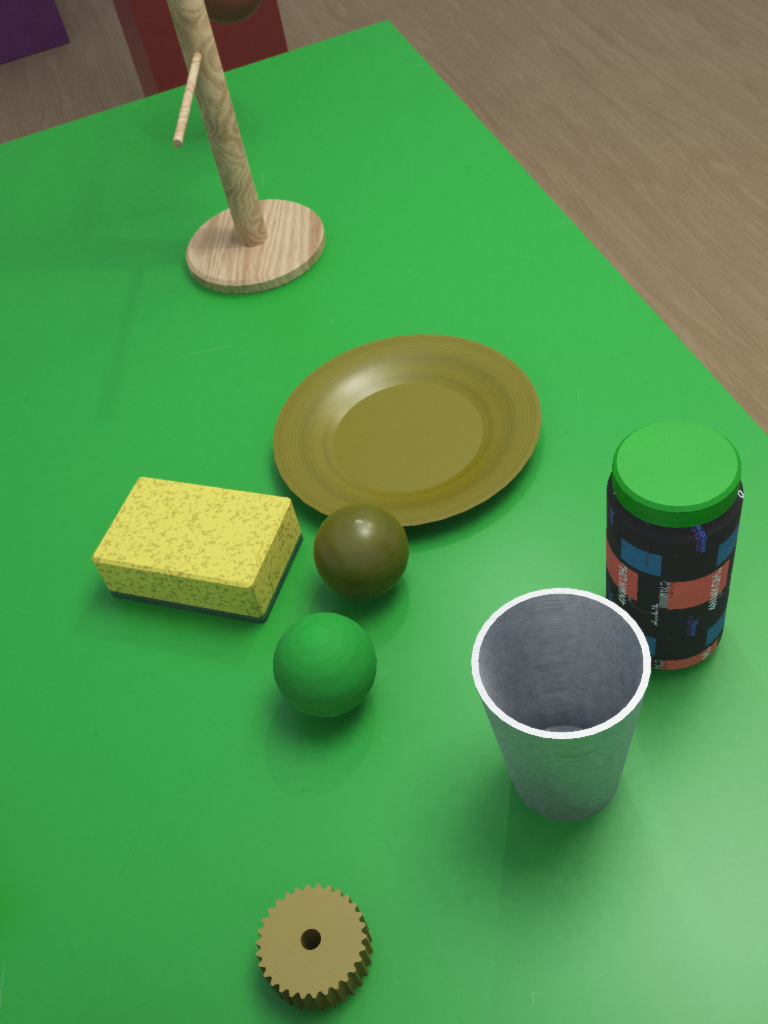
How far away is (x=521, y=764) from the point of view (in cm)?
49.5

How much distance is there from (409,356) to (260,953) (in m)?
0.422

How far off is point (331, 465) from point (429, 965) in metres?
0.329

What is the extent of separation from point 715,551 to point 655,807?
0.134m

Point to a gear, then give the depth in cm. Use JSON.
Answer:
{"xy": [323, 963], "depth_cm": 49.1}

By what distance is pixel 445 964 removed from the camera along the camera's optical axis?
0.503 m

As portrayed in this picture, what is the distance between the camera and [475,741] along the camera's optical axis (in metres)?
0.575

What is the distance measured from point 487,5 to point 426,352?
2025 millimetres

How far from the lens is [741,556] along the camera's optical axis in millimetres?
627

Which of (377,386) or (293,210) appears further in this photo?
(293,210)

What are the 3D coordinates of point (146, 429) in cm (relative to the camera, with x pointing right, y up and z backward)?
(-17.2, 6.0, -77.7)

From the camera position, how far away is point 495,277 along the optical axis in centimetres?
83.1

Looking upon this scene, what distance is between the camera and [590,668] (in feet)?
1.737

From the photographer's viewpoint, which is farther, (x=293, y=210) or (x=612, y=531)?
(x=293, y=210)

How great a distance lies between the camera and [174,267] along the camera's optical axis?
90.5 cm

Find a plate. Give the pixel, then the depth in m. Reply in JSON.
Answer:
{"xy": [408, 428], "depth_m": 0.732}

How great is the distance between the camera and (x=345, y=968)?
1.602 feet

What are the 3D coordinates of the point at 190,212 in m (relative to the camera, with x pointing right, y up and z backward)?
(-0.172, 0.267, -0.957)

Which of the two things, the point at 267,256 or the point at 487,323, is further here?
the point at 267,256
